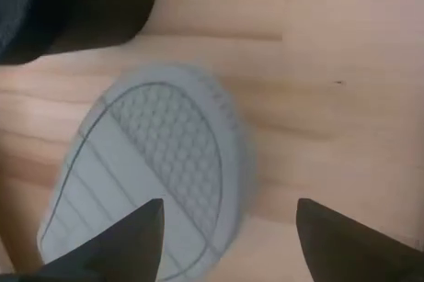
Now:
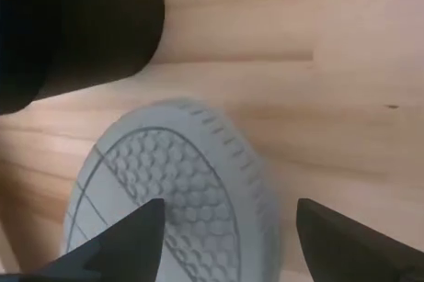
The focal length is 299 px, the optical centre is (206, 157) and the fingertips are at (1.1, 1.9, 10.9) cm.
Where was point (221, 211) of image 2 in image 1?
[209, 150]
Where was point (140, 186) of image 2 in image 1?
[140, 132]
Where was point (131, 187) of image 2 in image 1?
[132, 133]
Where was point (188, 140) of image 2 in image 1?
[185, 93]
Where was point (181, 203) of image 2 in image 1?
[175, 145]
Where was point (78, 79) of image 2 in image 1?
[82, 41]
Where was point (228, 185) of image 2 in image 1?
[215, 129]
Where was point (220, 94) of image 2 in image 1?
[202, 65]
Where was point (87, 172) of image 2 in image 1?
[92, 120]
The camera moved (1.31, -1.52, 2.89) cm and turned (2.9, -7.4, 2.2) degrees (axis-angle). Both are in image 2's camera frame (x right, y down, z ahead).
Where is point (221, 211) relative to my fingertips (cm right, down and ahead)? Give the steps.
In image 1: (209, 150)
Lens distortion: small
Without the rotation = (209, 150) rotated by (-2.9, 7.4, -2.2) degrees = (248, 164)
Disparity in y = 164 - 211 = -47 px
Pixels from centre = 164 - 157 = 7 px
Depth = (focal length * move down - pixels from centre * move ahead) / disparity = (299 * (-1.52) - 7 * 2.89) / (-47) = (-454.48 - 20.23) / (-47) = -474.71 / (-47) = 10.1 cm
Right of the camera = (x - centre x) * depth / focal length = (221 - 206) * 10.1 / 299 = 0.5 cm
Down from the camera = (y - centre y) * depth / focal length = (211 - 157) * 10.1 / 299 = 1.8 cm
From the fingertips = (right, down, depth) - fingertips = (0.5, 1.8, 10.1) - (1.1, 1.9, 10.9) = (-0.6, -0.1, -0.8) cm
If I closed now, would that point be between the fingertips? yes
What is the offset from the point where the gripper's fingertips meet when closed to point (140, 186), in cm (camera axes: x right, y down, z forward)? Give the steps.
In image 1: (140, 132)
Lens distortion: small
Without the rotation = (140, 132) rotated by (-2.9, 7.4, -2.2) degrees = (179, 149)
Disparity in x = 179 - 140 = 39 px
Pixels from centre = 179 - 206 = -27 px
Depth = (focal length * move right - pixels from centre * move ahead) / disparity = (299 * 1.31 - (-27) * 2.89) / 39 = (391.69 - (-78.03)) / 39 = 469.72 / 39 = 12.0 cm
Right of the camera = (x - centre x) * depth / focal length = (140 - 206) * 12.0 / 299 = -2.6 cm
Down from the camera = (y - centre y) * depth / focal length = (186 - 157) * 12.0 / 299 = 1.2 cm
From the fingertips = (right, down, depth) - fingertips = (-2.6, 1.2, 12.0) - (1.1, 1.9, 10.9) = (-3.7, -0.7, 1.1) cm
If I closed now, would that point be between the fingertips? maybe
